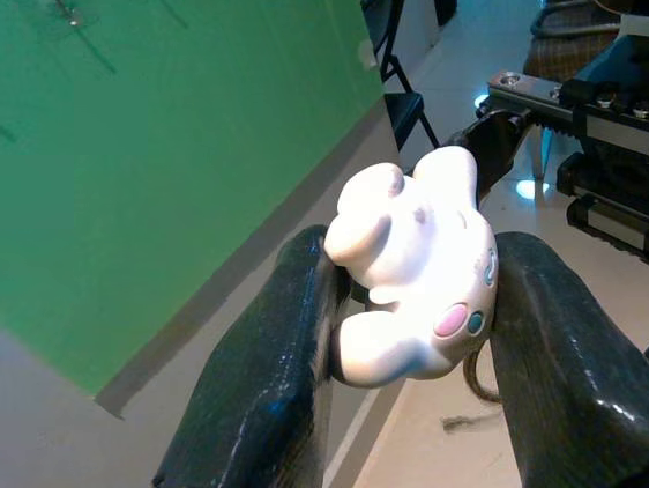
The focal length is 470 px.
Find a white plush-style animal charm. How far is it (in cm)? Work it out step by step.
Position in the image: (411, 238)
Opposite edges: (405, 176), (419, 378)
Apparent size = √((419 − 405)² + (378 − 176)²) = 202 px
True size ≈ 3.7 cm
Depth = focal length × true size ÷ apparent size = 470 × 3.7 ÷ 202 = 8.6 cm
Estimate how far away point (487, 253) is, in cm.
8.3
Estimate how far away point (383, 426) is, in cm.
97.6
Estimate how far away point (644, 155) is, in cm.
12.3
